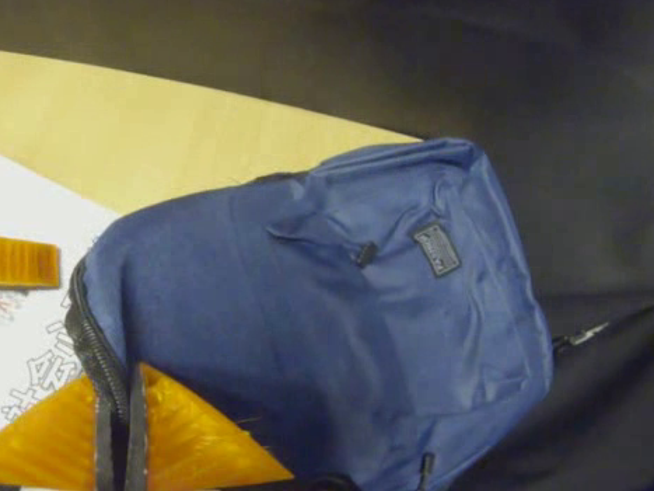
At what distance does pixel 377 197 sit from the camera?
1.317 ft

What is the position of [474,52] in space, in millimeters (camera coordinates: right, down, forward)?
(145, -174, 361)

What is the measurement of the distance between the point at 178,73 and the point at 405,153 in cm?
27.8

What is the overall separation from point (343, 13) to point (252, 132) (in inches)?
7.26

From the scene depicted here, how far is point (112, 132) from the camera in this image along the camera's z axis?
445 millimetres

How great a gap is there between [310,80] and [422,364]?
31.8 cm

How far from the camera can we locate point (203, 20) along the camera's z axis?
1.277 feet

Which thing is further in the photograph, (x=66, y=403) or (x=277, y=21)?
(x=277, y=21)

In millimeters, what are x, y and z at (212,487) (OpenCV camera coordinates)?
(-18, 60, 87)

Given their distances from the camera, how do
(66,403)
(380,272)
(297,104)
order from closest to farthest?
(66,403) → (380,272) → (297,104)

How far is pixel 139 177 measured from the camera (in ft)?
1.411

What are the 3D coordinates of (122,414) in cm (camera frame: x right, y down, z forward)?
(-5.1, 5.4, 11.0)

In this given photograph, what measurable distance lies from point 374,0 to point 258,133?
8.40 inches

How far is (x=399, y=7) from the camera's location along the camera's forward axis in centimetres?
33.5

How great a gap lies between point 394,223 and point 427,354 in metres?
0.125

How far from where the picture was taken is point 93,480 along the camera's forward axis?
8.0 centimetres

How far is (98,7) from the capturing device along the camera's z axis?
38.2 centimetres

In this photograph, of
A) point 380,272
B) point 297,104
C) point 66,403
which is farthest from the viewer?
point 297,104

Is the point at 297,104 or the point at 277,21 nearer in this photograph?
the point at 277,21

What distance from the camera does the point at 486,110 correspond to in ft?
1.392

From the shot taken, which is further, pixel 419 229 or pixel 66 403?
pixel 419 229

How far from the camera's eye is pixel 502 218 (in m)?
0.411

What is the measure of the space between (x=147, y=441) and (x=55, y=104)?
501mm
